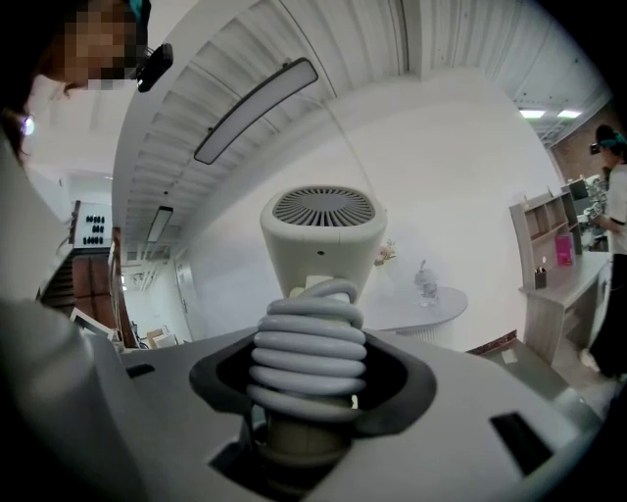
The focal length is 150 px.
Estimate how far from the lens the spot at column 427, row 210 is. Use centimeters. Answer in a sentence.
Along the camera's viewing axis, the spot at column 427, row 210 is 82.5 centimetres out.
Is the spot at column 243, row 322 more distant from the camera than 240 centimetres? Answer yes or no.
no
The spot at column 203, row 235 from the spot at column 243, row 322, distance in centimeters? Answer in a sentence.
From the spot at column 203, row 235 to the spot at column 243, row 322 it is 141.2 centimetres.
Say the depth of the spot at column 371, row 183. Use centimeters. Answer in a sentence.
The camera depth at the spot at column 371, row 183 is 97.9 centimetres.
